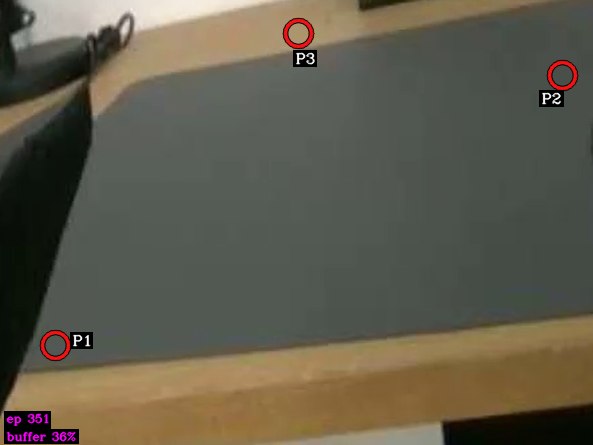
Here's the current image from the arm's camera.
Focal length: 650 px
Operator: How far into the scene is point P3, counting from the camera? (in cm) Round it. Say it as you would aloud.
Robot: sixty-eight centimetres
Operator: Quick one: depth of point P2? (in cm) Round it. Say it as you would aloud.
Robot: forty-four centimetres
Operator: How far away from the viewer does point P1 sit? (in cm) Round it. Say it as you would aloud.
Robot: thirty-two centimetres
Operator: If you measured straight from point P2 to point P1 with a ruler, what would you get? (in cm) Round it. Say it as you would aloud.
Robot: thirty-four centimetres
